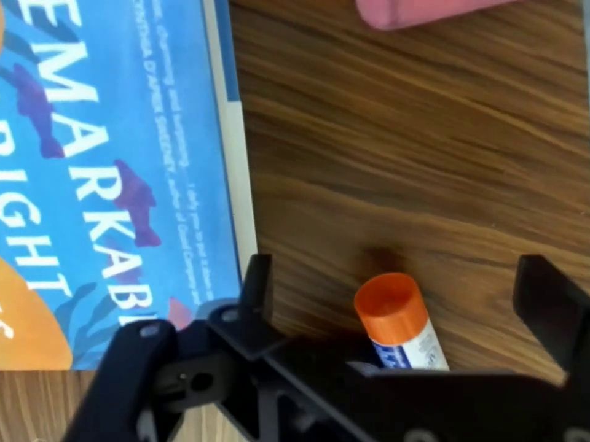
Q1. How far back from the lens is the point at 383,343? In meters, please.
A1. about 0.17 m

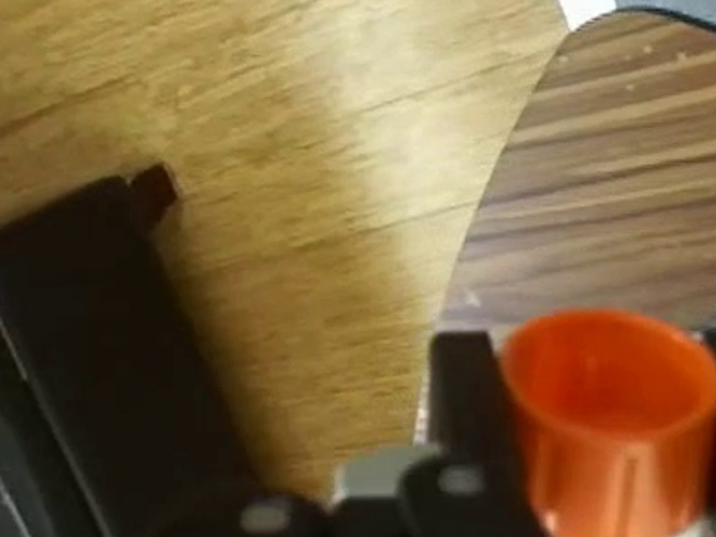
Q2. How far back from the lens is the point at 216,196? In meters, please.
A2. about 1.66 m

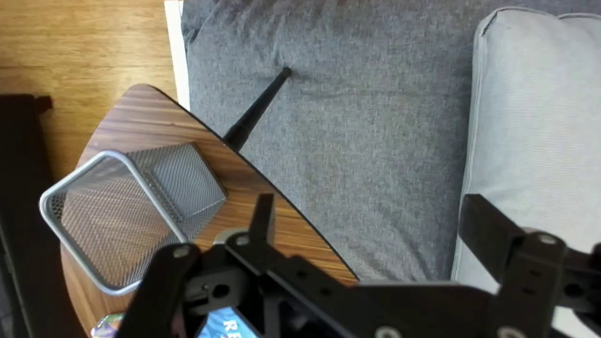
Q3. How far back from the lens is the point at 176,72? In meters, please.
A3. about 0.90 m

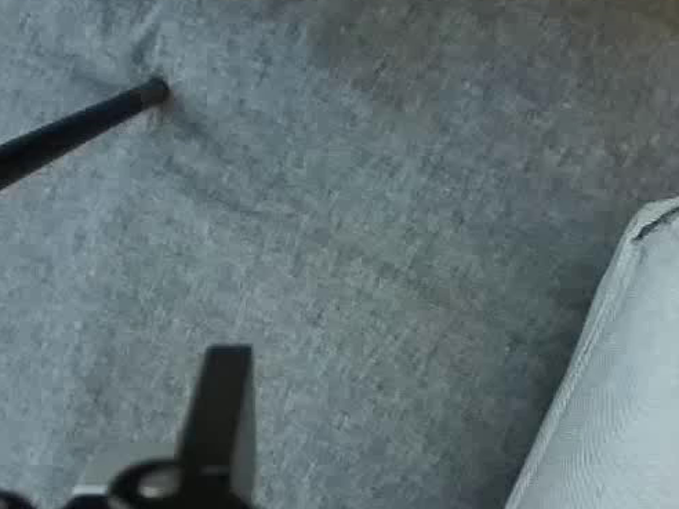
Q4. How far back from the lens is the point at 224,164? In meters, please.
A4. about 0.81 m

